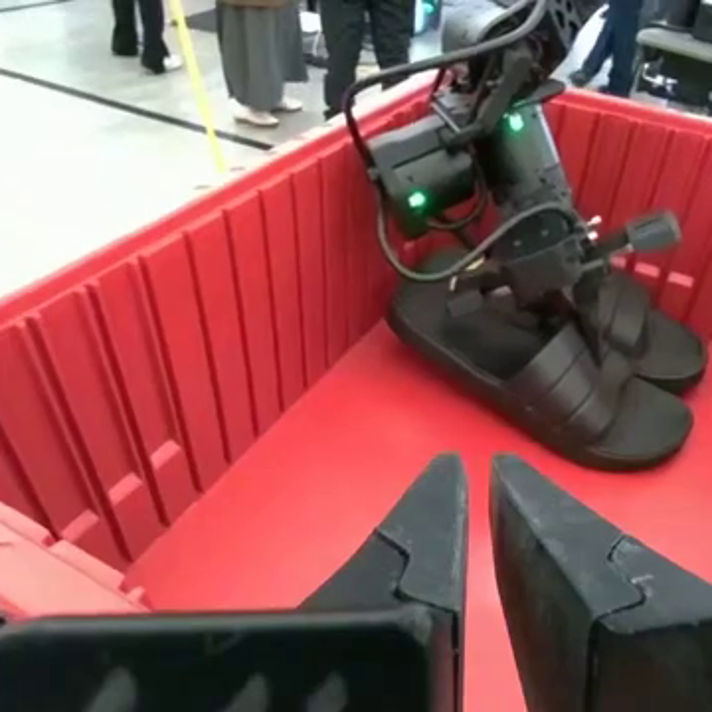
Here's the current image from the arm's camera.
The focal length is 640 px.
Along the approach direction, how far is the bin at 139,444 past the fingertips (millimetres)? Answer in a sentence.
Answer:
In the gripper's forward direction, the gap from the tips to the bin at 139,444 measures 227 millimetres.
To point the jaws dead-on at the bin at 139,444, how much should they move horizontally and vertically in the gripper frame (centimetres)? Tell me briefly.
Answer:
You'd move 17 centimetres to the left and 11 centimetres down.
